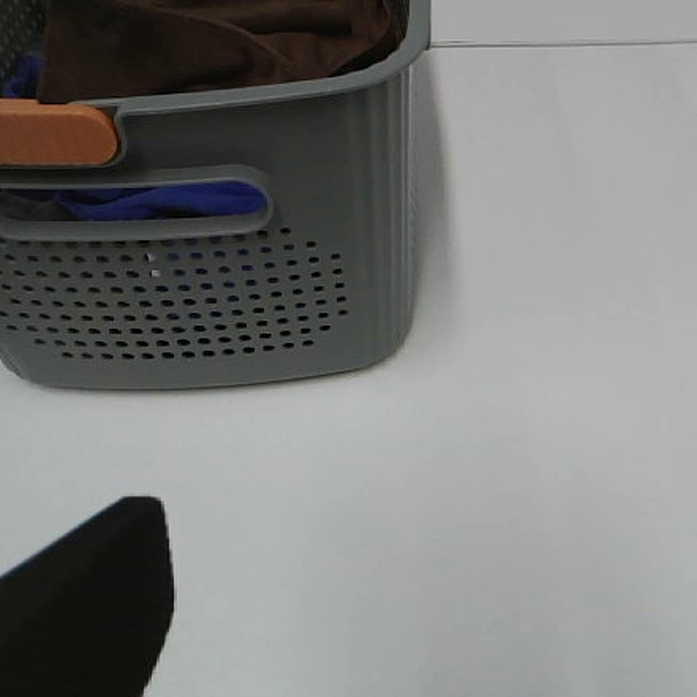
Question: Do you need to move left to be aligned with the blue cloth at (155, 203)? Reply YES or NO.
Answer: YES

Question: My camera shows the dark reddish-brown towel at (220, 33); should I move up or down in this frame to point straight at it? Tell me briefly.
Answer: Up, in its own frame.

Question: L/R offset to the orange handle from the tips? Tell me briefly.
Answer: Roughly 15.4 centimeters left for the orange handle.

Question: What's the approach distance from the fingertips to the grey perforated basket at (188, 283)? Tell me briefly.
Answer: About 25.7 centimeters.

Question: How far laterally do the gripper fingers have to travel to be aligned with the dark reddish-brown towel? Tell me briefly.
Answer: 12.7 centimeters left, roughly.

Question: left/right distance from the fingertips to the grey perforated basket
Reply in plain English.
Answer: 12.2 centimeters left to line up with the grey perforated basket.

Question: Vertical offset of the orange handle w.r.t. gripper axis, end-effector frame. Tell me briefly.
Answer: Roughly 4.2 centimeters up.

